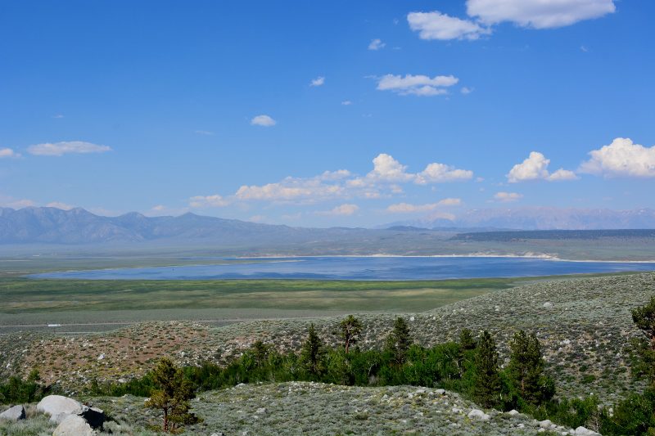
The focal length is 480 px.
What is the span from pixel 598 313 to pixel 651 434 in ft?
90.4

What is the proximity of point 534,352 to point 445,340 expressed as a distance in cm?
1643

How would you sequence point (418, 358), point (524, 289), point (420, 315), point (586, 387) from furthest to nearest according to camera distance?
point (524, 289)
point (420, 315)
point (418, 358)
point (586, 387)

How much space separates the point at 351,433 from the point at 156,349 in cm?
3327

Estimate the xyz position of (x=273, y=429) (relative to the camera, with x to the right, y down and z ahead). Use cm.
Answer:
(-234, 906, 2066)

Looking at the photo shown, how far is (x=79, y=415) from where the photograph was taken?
1611 cm

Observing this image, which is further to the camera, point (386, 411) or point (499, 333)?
point (499, 333)

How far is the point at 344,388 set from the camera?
94.4 feet

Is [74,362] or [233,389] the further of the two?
[74,362]

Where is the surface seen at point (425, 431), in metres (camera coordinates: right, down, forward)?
(4.02, 8.78, 19.80)

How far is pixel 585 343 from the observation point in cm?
3544

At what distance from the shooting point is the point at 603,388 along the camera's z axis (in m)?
29.0

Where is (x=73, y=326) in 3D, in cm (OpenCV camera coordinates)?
(-4180, 1790, 7919)

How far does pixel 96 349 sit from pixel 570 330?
142 feet

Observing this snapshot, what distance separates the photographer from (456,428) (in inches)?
799

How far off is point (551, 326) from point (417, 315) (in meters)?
17.8

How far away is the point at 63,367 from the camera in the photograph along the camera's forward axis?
43.9 meters

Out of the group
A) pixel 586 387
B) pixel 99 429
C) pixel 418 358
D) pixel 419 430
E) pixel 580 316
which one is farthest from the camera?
pixel 580 316

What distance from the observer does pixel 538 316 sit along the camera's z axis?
157 ft

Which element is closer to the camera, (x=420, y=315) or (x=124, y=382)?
(x=124, y=382)

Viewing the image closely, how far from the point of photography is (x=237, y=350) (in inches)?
1815

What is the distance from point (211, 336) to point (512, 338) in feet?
99.8

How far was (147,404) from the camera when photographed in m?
20.8
